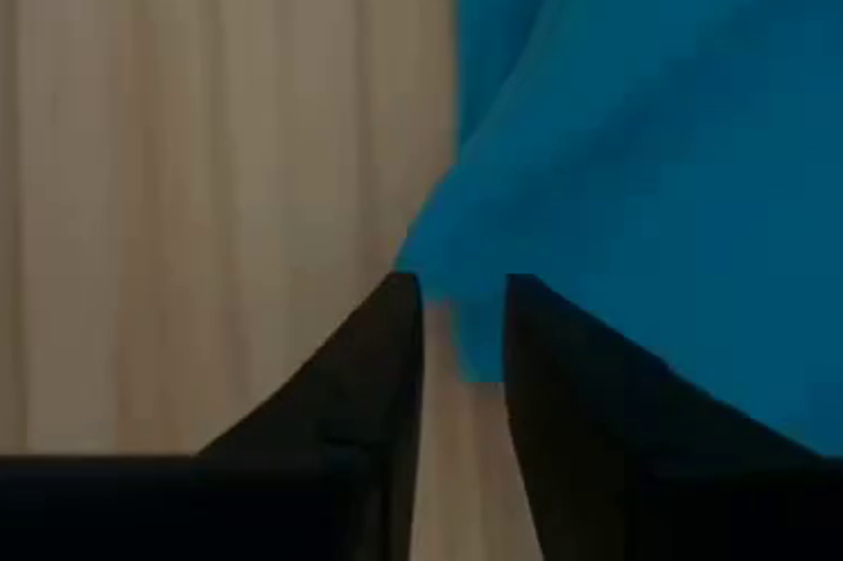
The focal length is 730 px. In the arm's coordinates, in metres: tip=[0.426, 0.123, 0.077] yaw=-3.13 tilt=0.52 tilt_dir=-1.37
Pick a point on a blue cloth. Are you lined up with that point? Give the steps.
Blue cloth: pixel (796, 159)
Where the gripper would land: (486, 306)
Gap right in the image ≈ 0.076 m
Gap up in the image ≈ 0.035 m
Image right, in the arm's axes = (cos(yaw), sin(yaw)) = (cos(-3.13), sin(-3.13)) = (-1.000, -0.012)
Image up, in the arm's axes = (-sin(yaw), cos(yaw)) = (0.012, -1.000)
Move = gap right · image right + gap up · image up = 0.076 · (-1.000, -0.012) + 0.035 · (0.012, -1.000) = (-0.076, -0.036) m
Target = tip + move = (0.426, 0.123) + (-0.076, -0.036) = (0.350, 0.087) m
Distance to move = √((-0.076)² + (-0.036)²) = 0.084 m
Lined up (within 0.02 m)? 0.084 ≥ 0.02, so no
